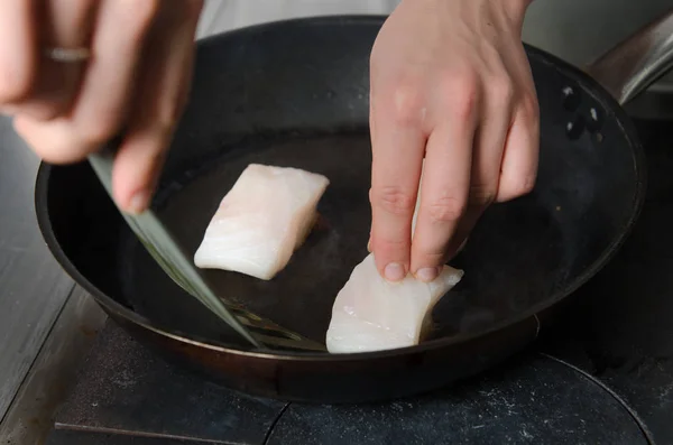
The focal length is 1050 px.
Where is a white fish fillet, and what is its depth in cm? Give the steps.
Pixel: (261, 221)
Endpoints: (211, 268), (314, 173)
Apparent size = sqrt((314 - 211)**2 + (268 - 173)**2) = 140 px
True size ~ 7.0 cm
Distance from the camera = focal length * true size / apparent size = 1050 * 7.0 / 140 = 52.5 cm
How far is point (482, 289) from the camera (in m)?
0.495
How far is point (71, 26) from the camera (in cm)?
29.8
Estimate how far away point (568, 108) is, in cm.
54.8
